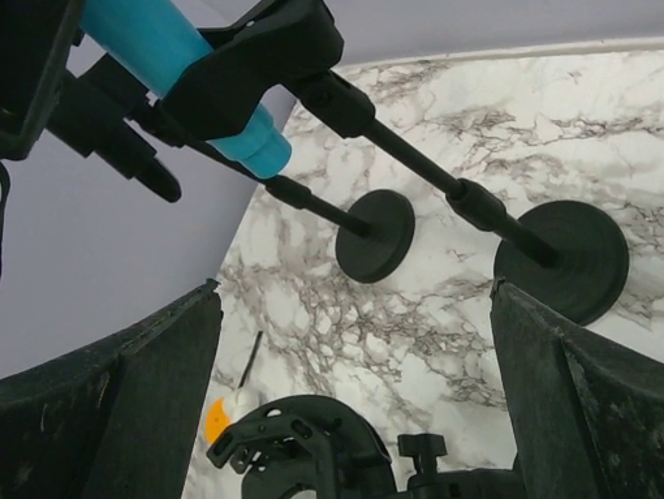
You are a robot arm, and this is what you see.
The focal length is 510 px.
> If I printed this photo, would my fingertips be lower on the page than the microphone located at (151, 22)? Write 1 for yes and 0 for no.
1
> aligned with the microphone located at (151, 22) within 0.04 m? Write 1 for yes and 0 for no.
0
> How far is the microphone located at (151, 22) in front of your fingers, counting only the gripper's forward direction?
0.103 m
